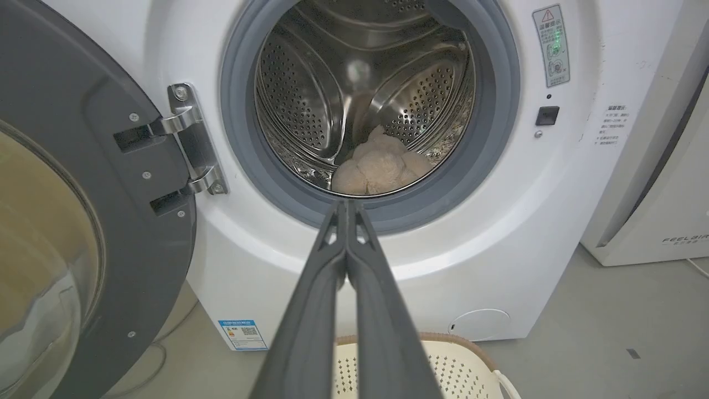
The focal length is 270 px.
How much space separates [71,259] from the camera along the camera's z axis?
201 mm

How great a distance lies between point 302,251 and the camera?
42.6 cm

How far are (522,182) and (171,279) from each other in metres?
0.462

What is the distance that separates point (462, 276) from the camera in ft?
1.388

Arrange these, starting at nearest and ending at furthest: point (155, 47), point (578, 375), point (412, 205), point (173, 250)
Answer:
point (155, 47) → point (173, 250) → point (412, 205) → point (578, 375)

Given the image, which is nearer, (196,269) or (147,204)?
(147,204)

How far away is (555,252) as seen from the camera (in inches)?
15.58

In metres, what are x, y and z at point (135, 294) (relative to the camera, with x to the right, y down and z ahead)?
(-0.243, 0.113, 0.297)

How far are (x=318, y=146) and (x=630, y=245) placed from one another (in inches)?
30.99

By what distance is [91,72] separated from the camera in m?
0.214

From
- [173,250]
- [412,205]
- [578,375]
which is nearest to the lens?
[173,250]

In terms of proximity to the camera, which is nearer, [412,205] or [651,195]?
[412,205]

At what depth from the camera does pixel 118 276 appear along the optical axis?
27.9 cm

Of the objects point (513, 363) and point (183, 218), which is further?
point (513, 363)

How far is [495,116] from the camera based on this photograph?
306 millimetres

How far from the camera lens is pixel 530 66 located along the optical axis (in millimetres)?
278

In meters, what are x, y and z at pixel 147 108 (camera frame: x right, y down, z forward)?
(-0.196, -0.083, 0.255)

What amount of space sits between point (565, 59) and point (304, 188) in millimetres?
369

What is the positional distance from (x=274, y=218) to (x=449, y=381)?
15.74 inches

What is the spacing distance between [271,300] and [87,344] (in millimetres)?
237

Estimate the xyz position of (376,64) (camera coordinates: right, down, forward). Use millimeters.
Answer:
(57, -287, 592)

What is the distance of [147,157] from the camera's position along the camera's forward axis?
26.3 centimetres

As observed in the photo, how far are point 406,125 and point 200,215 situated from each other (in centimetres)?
48.0
